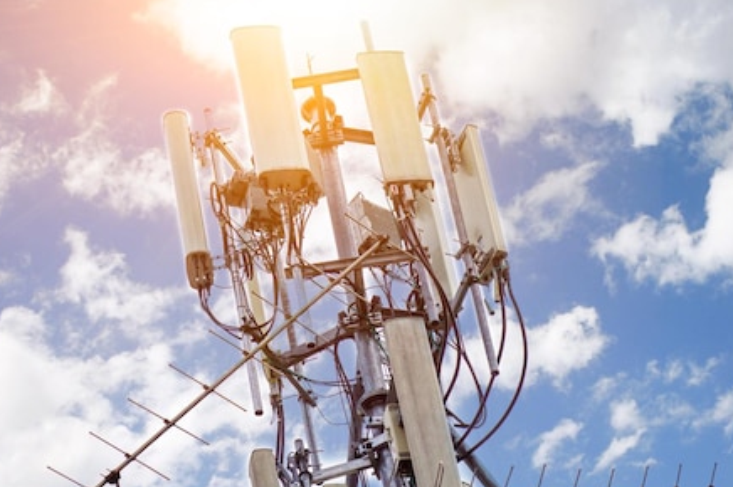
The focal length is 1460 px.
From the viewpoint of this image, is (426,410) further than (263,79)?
No

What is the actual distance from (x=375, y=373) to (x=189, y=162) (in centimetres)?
554

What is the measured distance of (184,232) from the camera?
2761 cm

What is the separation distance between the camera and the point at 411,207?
83.4 ft

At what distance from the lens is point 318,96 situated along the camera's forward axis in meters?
29.4

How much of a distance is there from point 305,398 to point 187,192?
14.9 ft

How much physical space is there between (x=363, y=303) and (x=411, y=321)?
4.24 m

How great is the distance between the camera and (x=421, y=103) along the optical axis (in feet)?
92.7

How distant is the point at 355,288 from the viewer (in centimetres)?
2695

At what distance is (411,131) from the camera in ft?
84.4

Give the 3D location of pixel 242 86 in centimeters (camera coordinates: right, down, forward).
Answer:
(-217, -277, 2570)

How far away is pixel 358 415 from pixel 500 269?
366 cm

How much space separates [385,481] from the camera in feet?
81.9

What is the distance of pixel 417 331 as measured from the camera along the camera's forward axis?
2228 centimetres

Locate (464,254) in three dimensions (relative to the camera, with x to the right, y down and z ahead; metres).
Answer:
(1.79, 0.20, 26.44)

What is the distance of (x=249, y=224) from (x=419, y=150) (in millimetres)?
3668

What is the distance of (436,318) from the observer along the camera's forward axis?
26416 mm

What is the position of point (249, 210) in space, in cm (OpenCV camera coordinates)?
(-216, -61, 2699)

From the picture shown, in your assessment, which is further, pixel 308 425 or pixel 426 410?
pixel 308 425

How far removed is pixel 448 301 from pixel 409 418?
4.41 metres

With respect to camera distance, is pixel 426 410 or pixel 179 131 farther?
pixel 179 131
